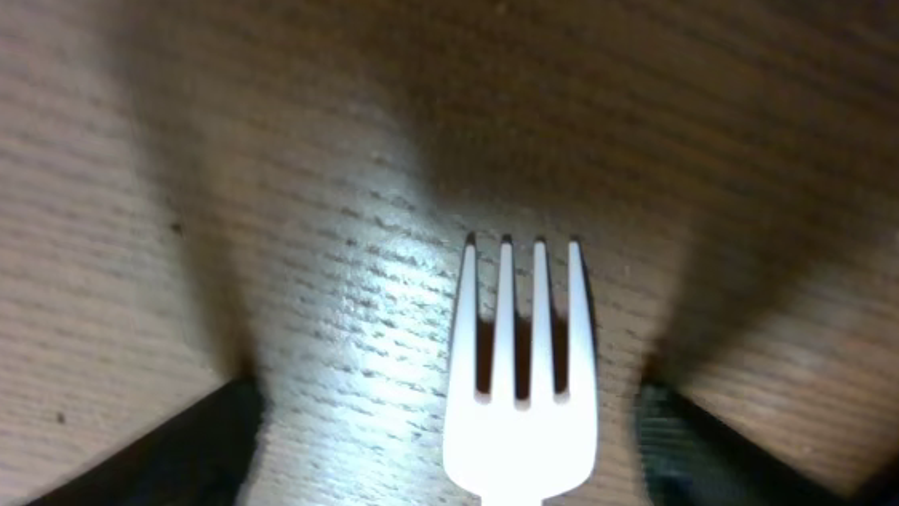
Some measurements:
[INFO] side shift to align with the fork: 1.4 centimetres to the right
